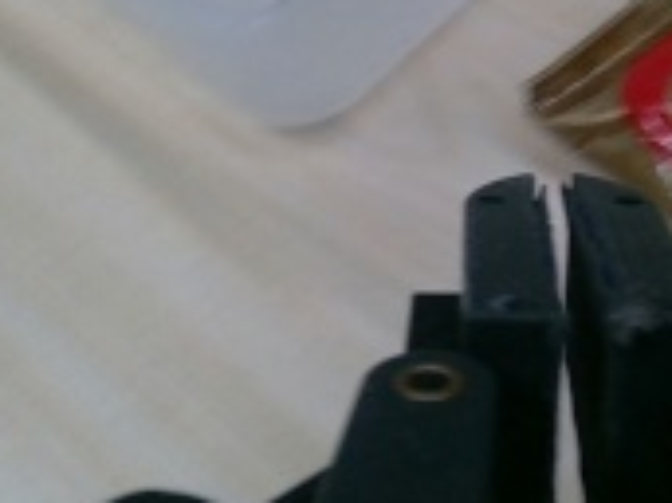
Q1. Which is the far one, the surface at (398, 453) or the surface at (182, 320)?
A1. the surface at (182, 320)

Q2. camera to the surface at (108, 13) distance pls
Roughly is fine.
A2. 25 centimeters

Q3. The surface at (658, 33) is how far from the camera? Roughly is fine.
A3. 19 centimeters

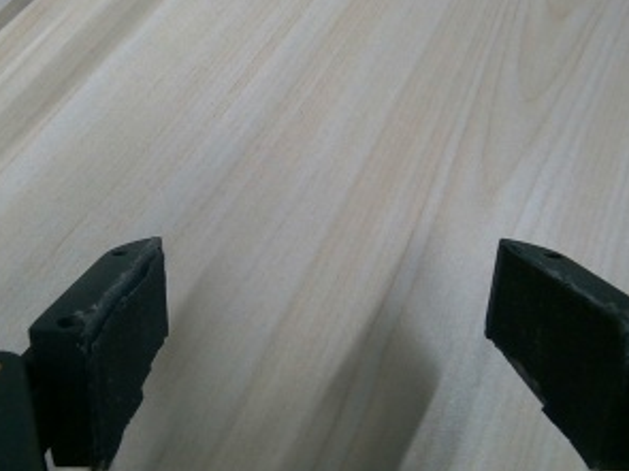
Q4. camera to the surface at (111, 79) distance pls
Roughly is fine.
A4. 14 centimeters

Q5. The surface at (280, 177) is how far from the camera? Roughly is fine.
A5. 13 centimeters

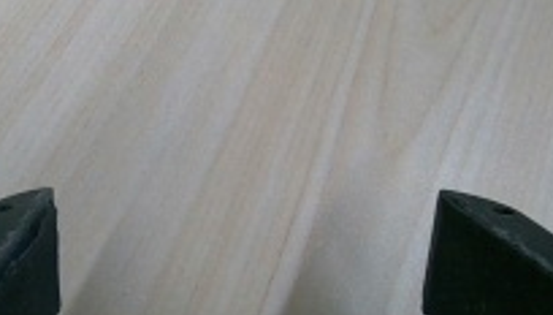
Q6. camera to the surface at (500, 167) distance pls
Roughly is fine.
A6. 15 centimeters

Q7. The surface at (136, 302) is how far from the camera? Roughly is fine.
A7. 12 centimeters

